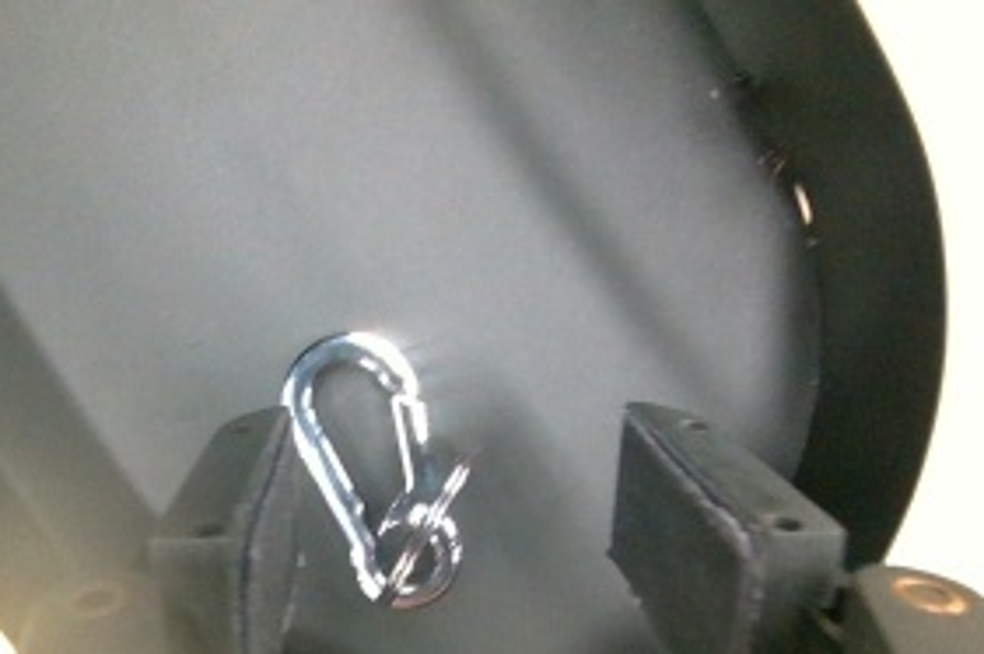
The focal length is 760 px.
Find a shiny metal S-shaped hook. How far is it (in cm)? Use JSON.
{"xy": [411, 550], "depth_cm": 14.0}
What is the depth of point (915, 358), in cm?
11.6
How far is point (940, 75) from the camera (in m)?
0.15
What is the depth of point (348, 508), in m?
0.14
